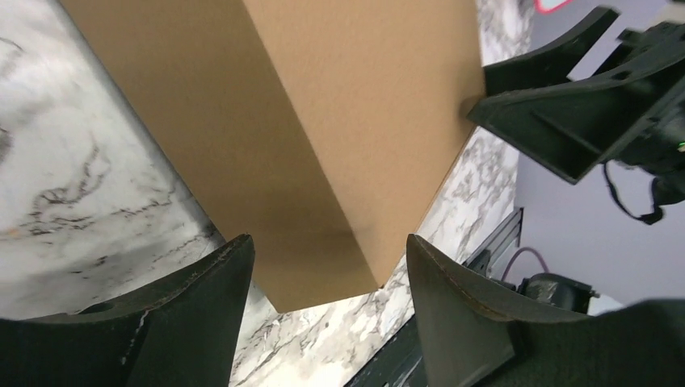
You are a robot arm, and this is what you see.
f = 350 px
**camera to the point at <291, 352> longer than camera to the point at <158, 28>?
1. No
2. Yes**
2.

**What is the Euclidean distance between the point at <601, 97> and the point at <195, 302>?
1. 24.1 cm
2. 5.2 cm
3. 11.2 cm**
1.

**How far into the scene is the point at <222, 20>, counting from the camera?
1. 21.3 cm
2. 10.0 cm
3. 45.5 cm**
2.

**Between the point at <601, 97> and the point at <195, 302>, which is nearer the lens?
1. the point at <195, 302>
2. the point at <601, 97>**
1.

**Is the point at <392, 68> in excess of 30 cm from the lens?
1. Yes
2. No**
2.

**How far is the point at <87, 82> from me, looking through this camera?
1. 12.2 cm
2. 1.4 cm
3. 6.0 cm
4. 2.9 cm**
1.

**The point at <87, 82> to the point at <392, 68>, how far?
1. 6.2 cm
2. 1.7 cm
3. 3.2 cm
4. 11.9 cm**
4.

